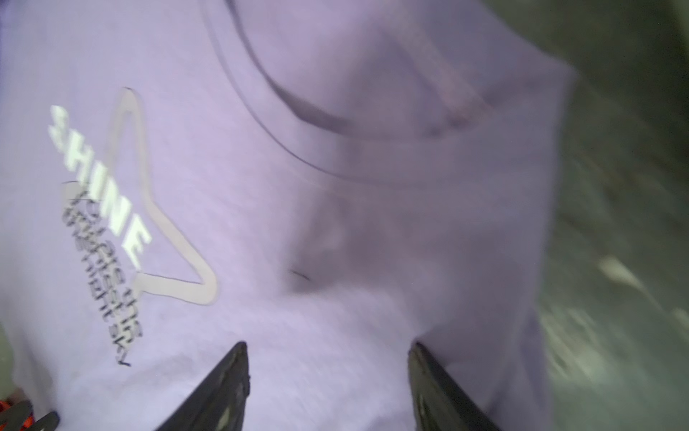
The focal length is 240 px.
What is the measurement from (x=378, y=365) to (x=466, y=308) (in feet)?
0.15

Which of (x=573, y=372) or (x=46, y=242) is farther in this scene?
(x=46, y=242)

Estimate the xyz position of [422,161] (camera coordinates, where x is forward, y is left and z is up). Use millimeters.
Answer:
(86, -33, 18)

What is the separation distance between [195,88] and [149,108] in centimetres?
4.1

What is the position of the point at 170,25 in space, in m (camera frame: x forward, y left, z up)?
(0.127, 0.084, 0.094)

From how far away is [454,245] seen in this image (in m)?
0.09

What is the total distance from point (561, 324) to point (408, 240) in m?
0.05

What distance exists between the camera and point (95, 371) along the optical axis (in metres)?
0.24

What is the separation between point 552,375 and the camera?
7.9 cm

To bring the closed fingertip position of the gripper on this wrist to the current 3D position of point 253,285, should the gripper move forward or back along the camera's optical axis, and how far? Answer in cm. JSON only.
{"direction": "forward", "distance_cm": 3.5}

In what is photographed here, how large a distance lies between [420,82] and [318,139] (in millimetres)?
43

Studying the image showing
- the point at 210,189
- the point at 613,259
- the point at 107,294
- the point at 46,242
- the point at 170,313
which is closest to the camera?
the point at 613,259

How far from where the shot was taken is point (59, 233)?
22.7 centimetres

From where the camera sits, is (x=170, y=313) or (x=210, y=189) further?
(x=170, y=313)

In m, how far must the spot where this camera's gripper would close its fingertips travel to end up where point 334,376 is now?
0.03

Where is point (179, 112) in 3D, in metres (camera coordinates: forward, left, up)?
(0.133, 0.082, 0.053)

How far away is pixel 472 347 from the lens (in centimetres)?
8.8

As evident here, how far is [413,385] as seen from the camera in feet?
0.29

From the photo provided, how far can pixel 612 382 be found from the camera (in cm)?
7.2

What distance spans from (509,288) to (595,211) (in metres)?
0.03

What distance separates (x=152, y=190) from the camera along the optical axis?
153 mm

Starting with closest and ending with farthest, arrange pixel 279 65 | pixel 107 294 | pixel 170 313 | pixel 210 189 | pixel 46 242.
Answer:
pixel 279 65 → pixel 210 189 → pixel 170 313 → pixel 107 294 → pixel 46 242

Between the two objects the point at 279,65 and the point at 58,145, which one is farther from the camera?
the point at 58,145

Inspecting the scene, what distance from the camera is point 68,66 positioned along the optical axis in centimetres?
17.7

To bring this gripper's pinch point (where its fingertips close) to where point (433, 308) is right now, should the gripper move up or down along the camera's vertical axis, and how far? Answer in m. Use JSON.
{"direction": "up", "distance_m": 0.018}

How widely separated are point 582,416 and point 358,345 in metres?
0.07

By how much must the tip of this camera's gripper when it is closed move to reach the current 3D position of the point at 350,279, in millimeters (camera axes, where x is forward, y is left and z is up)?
(11, -10, 24)
